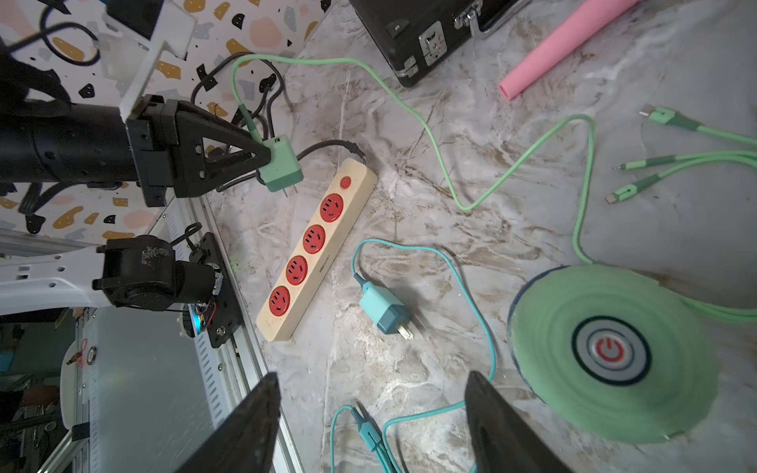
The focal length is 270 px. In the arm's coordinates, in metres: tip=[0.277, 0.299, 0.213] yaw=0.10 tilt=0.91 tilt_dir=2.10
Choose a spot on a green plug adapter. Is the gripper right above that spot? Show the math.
Green plug adapter: at (282, 164)
Where the gripper would land: (469, 355)
Error right in the picture ≈ -0.151 m
Error up in the picture ≈ 0.176 m
Picture right, in the arm's axes = (cos(yaw), sin(yaw)) = (cos(0.10), sin(0.10)) = (0.995, 0.100)
Picture up, in the arm's axes = (-sin(yaw), cos(yaw)) = (-0.100, 0.995)
Move = error right × picture right + error up × picture up = -0.151 × (0.995, 0.100) + 0.176 × (-0.100, 0.995) = (-0.168, 0.160) m
New position = tip + move = (0.277, 0.299) + (-0.168, 0.160) = (0.109, 0.459) m
Length of the move = √((-0.168)² + 0.160²) = 0.232 m
Lined up (within 0.02 m)? 0.232 ≥ 0.02, so no
